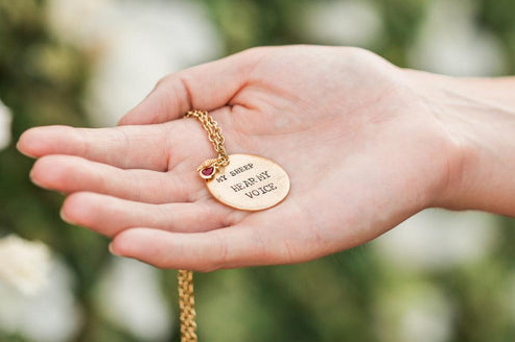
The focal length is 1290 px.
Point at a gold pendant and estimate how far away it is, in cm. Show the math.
Position in the image: (247, 181)
Opposite edges: (200, 174), (288, 188)
Span in the image = sqrt((288 - 200)^2 + (188 - 174)^2) = 89 px
True span: about 3.4 cm
Distance from the camera = focal length * true span / span in the image = 1290 * 3.4 / 89 = 49.3 cm
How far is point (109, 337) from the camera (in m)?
0.62
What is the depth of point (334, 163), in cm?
50.1
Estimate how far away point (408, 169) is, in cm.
50.1
